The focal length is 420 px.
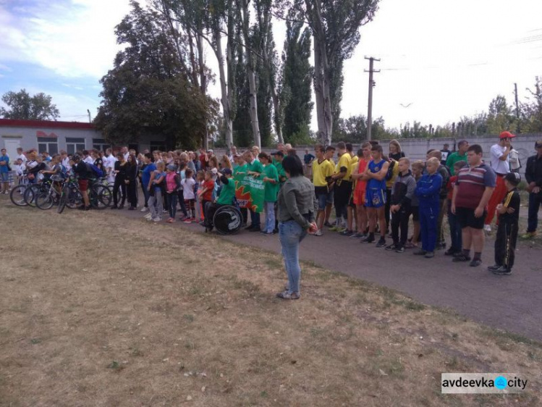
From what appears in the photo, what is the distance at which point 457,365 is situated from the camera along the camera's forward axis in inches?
149

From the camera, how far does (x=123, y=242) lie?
877 centimetres

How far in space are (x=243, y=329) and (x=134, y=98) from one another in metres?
28.2

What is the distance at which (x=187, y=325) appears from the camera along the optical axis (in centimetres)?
468

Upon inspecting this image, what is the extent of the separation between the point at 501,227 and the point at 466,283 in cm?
114

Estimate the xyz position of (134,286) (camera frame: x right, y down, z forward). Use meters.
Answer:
(-1.96, 1.19, 5.98)

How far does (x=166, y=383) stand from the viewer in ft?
11.7

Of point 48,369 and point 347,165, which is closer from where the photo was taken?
point 48,369

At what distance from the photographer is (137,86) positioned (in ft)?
94.9

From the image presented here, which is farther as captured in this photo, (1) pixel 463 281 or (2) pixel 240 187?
(2) pixel 240 187

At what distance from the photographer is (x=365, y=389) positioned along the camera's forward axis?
3.44 m

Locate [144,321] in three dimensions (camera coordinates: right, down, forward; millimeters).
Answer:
(-1462, 1357, 4811)

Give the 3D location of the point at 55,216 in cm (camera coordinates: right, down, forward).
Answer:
(-633, 37, 1223)

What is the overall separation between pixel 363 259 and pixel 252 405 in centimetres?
452

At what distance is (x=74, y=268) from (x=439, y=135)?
3052 cm

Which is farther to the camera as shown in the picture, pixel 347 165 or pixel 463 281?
pixel 347 165

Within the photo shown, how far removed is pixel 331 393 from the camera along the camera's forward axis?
3.39 meters

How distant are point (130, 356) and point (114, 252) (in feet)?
14.0

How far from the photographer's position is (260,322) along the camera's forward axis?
4.74 m

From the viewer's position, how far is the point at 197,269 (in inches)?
266

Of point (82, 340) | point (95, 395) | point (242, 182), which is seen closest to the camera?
point (95, 395)

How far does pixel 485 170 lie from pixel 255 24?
69.2ft

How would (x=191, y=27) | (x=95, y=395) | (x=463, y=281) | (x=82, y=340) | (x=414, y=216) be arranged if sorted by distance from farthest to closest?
(x=191, y=27) → (x=414, y=216) → (x=463, y=281) → (x=82, y=340) → (x=95, y=395)
